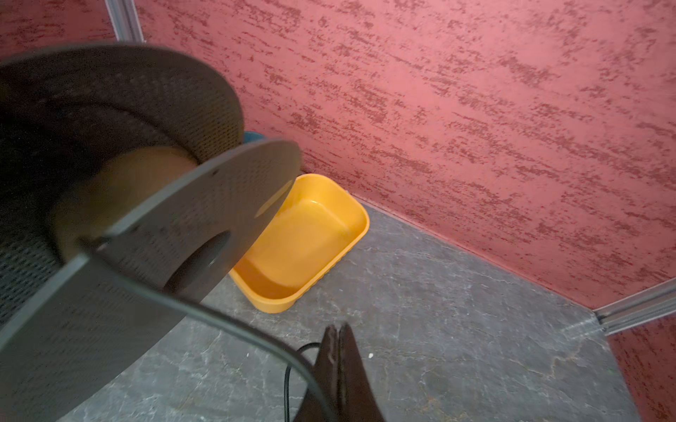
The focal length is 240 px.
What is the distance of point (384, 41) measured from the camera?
0.38 meters

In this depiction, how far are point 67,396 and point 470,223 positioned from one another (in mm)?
584

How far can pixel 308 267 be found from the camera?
40.6 centimetres

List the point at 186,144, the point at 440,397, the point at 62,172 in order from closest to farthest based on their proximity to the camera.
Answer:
the point at 62,172 < the point at 186,144 < the point at 440,397

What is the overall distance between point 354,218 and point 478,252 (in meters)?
0.33

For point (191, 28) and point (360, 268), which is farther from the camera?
point (191, 28)

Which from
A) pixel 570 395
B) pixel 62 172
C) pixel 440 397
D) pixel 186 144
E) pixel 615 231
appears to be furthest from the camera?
pixel 615 231

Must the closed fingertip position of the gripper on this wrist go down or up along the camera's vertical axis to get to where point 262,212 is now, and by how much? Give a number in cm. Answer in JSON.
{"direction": "up", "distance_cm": 4.5}

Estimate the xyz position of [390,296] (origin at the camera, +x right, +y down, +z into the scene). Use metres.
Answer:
(0.099, 0.150, 0.414)

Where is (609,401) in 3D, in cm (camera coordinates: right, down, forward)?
(45.1, 30.1, 38.9)

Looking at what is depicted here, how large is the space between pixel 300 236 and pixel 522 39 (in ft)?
1.41

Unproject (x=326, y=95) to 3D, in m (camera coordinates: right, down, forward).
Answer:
(-0.015, -0.199, 0.462)

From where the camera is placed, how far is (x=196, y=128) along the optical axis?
164mm

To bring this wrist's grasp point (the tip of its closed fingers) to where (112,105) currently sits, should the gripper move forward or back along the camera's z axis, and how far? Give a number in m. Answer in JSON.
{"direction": "forward", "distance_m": 0.017}

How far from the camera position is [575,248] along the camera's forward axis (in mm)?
467

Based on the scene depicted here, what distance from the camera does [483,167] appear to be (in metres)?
0.44

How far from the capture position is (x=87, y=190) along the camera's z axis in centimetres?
11.7

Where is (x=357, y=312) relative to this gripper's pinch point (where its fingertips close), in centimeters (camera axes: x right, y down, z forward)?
(3.9, 11.1, 28.7)

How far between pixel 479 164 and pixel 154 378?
0.56m

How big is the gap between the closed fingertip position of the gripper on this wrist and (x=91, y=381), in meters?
0.12

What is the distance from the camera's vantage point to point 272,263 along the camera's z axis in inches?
15.60

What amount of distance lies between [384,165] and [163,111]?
16.69 inches

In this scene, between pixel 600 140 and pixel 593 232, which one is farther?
pixel 593 232

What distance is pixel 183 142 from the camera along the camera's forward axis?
6.34 inches

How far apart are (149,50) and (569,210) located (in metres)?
0.61

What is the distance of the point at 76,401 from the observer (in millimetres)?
109

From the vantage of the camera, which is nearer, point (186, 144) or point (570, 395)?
point (186, 144)
